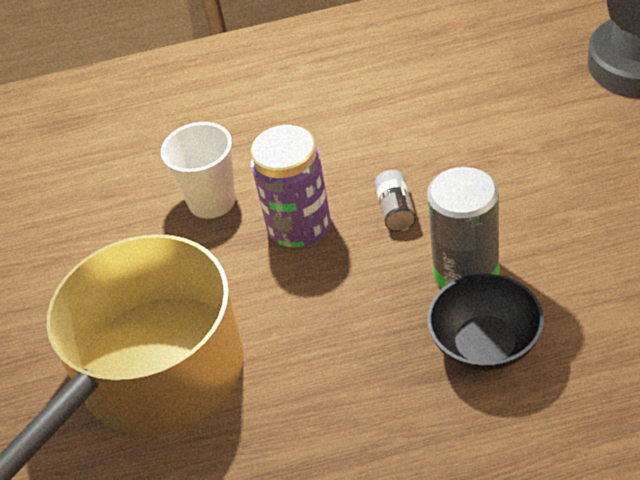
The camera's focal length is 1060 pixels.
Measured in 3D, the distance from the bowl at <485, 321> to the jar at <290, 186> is nine inches.
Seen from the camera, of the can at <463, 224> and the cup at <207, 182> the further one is the cup.
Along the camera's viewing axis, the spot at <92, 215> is forty-seven inches out.
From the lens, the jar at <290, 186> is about forty-two inches away.
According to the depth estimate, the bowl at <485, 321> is forty inches from the camera.
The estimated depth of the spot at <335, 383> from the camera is forty inches.
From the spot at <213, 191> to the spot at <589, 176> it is sixteen inches.
